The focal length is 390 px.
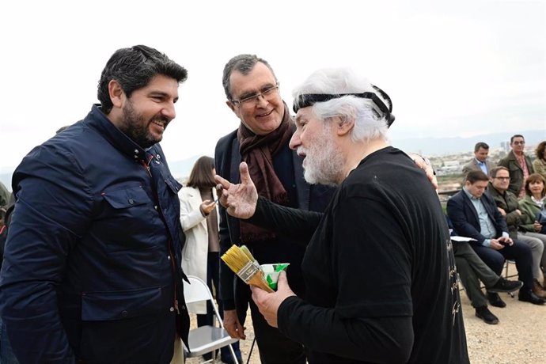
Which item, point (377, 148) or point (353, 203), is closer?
point (353, 203)

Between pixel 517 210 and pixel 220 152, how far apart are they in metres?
5.77

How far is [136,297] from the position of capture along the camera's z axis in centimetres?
163

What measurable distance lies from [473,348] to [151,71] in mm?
4310

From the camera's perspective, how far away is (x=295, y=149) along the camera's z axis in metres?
1.60

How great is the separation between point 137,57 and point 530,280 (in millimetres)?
6091

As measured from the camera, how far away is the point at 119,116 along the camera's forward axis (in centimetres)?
177

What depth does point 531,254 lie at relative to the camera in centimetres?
564

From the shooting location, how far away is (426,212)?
1138 mm

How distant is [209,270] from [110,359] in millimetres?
3072

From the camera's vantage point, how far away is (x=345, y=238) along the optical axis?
1.07m

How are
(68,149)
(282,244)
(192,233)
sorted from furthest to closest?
(192,233), (282,244), (68,149)

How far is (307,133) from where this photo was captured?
1.40 m

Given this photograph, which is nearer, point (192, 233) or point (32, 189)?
point (32, 189)

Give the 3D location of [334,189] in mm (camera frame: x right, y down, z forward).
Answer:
(331, 41, 2111)

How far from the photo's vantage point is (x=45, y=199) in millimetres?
1434

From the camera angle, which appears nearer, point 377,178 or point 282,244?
point 377,178

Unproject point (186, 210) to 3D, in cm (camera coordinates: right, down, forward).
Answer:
(-94, 30, 425)

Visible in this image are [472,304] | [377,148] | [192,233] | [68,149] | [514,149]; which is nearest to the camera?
[377,148]

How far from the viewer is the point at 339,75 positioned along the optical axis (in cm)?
133

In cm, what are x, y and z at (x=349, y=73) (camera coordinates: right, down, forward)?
(26, -36, 132)

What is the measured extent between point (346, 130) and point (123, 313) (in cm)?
115

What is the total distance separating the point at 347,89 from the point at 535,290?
5981 mm
